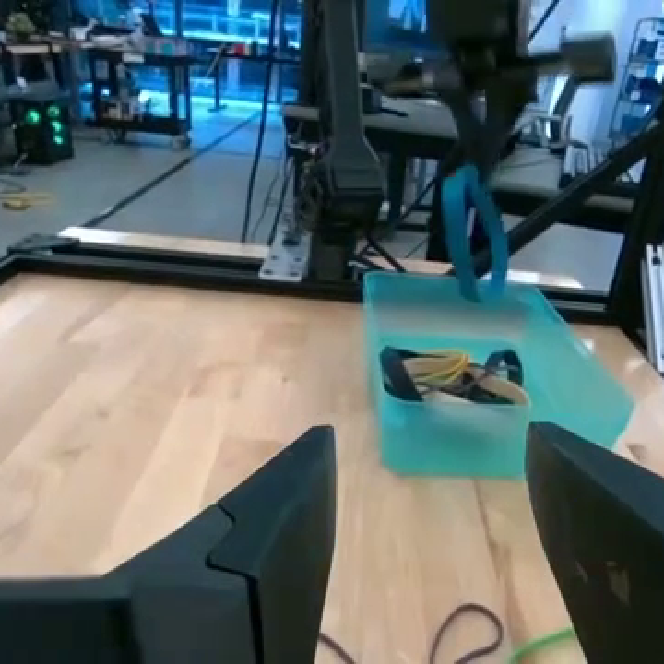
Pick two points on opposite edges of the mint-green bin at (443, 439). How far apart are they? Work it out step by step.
Actual size ≈ 18.9 cm
Edges: (369, 371), (616, 383)
Size in pixels = √((616 − 369)² + (383 − 371)²) = 247 px
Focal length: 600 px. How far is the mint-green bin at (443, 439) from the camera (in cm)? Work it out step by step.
Depth = focal length × actual size ÷ size in pixels = 600 × 18.9 ÷ 247 = 45.9 cm
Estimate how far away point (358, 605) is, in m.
0.328
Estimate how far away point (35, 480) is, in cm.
38.9
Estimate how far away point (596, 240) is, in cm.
288.9
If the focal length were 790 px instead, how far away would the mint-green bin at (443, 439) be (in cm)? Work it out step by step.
Depth = focal length × actual size ÷ size in pixels = 790 × 18.9 ÷ 247 = 60.4 cm
